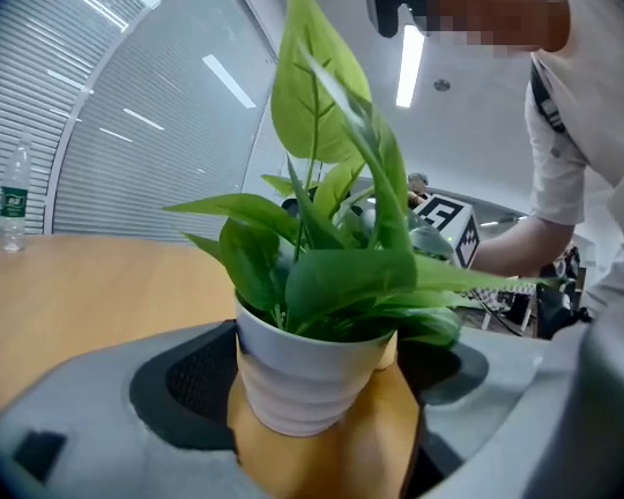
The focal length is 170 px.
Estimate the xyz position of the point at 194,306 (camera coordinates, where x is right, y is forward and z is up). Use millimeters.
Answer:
(-185, 245, -93)

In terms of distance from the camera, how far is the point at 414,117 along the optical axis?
2.300m

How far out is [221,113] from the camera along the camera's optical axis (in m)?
0.857

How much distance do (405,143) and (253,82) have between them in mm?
2917

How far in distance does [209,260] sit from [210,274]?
0.139 meters

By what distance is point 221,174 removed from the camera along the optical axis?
1.034 metres

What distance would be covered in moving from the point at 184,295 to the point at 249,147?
4.277 feet

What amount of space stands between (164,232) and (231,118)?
0.849m

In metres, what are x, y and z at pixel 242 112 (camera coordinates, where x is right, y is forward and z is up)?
(-0.519, 1.008, 0.981)

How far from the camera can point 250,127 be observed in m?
1.135

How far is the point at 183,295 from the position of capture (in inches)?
10.56

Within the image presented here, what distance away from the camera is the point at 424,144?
2505mm

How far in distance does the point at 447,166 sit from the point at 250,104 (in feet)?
10.770

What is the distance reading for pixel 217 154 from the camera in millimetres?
953

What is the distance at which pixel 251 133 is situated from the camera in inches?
45.96

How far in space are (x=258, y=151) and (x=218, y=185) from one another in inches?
19.78

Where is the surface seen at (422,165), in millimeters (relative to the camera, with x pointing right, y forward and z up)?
(2087, 2732, 1571)

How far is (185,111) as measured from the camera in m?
0.645
